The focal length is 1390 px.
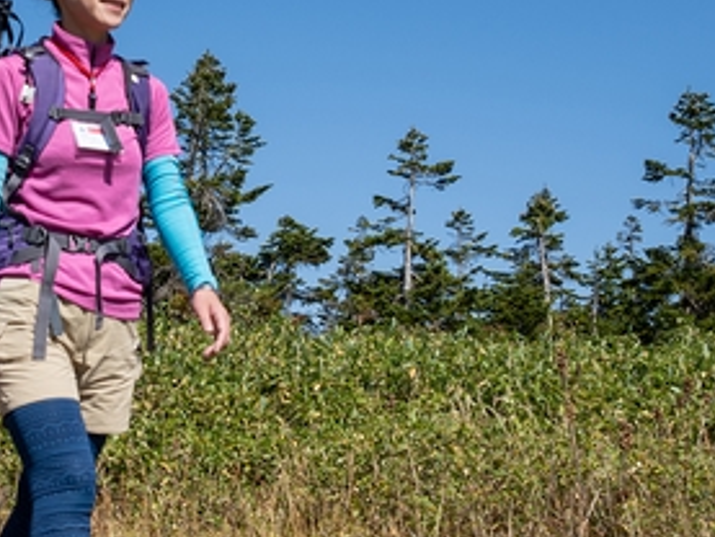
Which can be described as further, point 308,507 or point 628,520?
point 308,507

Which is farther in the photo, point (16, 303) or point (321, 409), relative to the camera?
point (321, 409)

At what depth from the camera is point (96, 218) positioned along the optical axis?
3498 mm

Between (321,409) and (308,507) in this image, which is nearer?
(308,507)

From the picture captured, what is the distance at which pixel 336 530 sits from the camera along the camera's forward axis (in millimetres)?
8945

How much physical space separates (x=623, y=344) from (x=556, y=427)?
30.3ft

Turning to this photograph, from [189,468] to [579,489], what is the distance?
24.9 feet

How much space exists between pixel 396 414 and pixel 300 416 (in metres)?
1.24

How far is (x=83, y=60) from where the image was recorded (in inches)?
142

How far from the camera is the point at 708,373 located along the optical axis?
18511 millimetres

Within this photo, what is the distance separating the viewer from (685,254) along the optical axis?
6338 cm

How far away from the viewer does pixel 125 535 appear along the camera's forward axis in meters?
8.03

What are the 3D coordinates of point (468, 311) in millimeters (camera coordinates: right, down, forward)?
(4748, 1865, 62959)

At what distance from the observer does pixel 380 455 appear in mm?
13536

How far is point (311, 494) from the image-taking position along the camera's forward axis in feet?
34.0

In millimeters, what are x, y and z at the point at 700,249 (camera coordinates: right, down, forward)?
(14869, -900, 63915)

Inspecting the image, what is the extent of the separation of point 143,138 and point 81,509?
102 centimetres

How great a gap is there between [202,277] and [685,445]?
8.46 m

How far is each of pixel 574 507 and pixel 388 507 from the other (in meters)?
4.88

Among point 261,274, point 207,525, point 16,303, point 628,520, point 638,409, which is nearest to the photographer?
point 16,303

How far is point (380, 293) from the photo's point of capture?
199 ft

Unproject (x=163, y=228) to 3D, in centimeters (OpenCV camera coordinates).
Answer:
(-52, -11, 367)

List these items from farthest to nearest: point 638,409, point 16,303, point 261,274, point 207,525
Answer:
point 261,274, point 638,409, point 207,525, point 16,303
